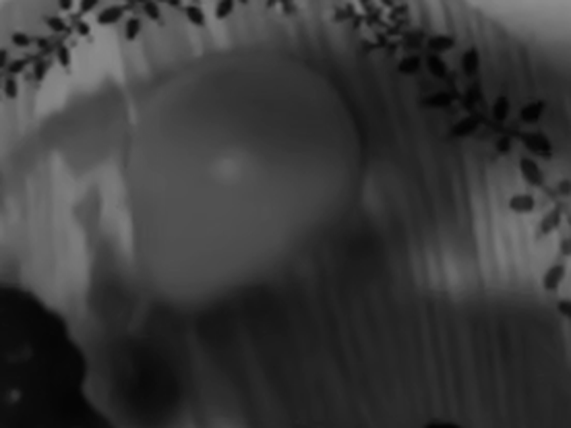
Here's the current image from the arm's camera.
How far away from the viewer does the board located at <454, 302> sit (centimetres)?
The range from the camera to the board located at <454, 302> is 24 centimetres.
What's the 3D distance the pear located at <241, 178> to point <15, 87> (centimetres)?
The segment joining the pear located at <241, 178> and point <15, 87> has a length of 12 centimetres.
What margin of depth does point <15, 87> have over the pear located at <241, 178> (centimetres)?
The distance from the camera to point <15, 87> exceeds that to the pear located at <241, 178> by 8 centimetres.
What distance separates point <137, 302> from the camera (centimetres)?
Point <137, 302> appears at a camera distance of 27 centimetres.
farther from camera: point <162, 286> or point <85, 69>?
Depth comparison of point <162, 286> and point <85, 69>: the farther is point <85, 69>.
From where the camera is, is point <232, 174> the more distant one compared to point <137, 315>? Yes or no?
No.
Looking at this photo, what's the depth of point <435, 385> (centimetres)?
Point <435, 385> lies at roughly 24 centimetres from the camera.
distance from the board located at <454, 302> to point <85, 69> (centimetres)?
The distance of the board located at <454, 302> from point <85, 69> is about 14 centimetres.
